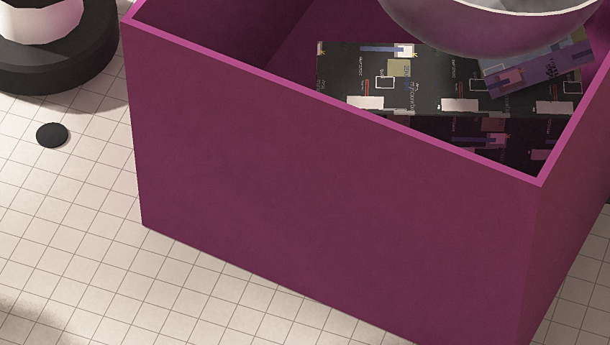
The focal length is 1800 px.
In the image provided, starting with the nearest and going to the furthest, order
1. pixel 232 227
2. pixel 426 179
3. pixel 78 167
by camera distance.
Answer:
1. pixel 426 179
2. pixel 232 227
3. pixel 78 167

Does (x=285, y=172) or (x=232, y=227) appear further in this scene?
(x=232, y=227)

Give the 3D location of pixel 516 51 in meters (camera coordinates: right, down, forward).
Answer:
(0.145, -0.083, 1.236)

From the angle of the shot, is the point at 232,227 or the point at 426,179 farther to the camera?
the point at 232,227

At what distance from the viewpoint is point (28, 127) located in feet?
4.637

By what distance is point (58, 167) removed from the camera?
1.388m

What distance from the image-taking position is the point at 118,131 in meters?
1.411

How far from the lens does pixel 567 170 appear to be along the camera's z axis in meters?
1.158

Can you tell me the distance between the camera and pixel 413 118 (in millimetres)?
1331

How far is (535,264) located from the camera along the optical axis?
1179 mm

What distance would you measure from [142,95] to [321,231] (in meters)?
0.154

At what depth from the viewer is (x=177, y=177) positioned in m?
1.281

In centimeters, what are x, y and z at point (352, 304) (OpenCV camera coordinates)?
(3.4, 9.5, 128.8)

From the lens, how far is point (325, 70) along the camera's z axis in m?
1.355

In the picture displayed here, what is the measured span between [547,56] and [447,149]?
0.744 feet

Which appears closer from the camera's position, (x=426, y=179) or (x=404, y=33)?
(x=426, y=179)

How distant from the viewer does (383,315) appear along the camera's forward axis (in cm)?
127.8

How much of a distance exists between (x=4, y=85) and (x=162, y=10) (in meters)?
0.251

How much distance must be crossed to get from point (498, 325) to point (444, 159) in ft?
0.510

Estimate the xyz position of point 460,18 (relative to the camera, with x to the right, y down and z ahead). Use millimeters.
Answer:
(104, -103, 1201)

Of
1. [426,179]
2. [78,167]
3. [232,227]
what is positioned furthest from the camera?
[78,167]

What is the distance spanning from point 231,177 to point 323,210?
0.235 ft

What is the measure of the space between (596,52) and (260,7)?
0.925 ft
